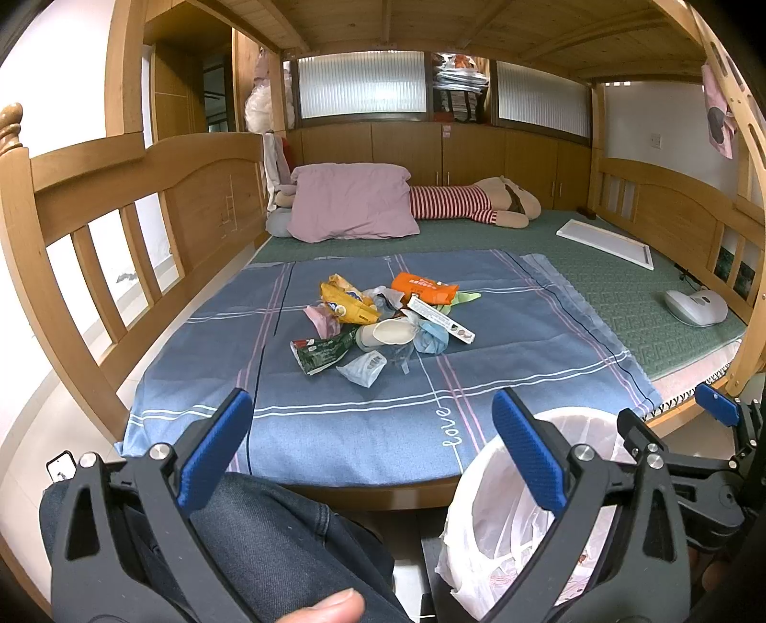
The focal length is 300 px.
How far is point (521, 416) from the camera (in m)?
0.088
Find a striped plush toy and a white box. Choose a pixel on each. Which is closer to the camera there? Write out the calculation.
Striped plush toy: at (473, 204), depth ≈ 122.4 cm
White box: at (441, 321), depth ≈ 51.5 cm
Depths: 51.5 < 122.4
Closer to the camera: white box
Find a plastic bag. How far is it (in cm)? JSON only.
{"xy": [507, 517], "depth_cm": 31.8}
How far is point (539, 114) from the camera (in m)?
1.277
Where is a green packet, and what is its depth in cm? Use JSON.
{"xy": [321, 349], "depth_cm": 49.0}
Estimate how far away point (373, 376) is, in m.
0.427
